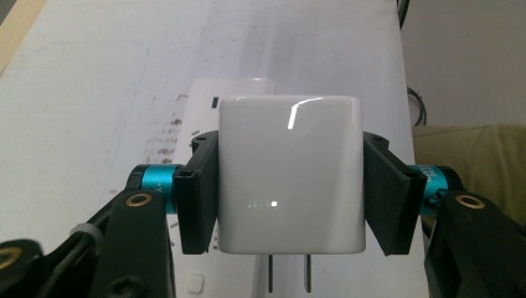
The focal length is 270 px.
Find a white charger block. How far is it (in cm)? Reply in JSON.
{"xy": [290, 142], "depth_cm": 8.9}
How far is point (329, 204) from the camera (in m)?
0.089
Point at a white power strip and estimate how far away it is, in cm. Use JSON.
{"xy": [216, 275], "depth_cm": 20.0}
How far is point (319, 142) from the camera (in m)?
0.089
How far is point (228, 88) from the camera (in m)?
0.266
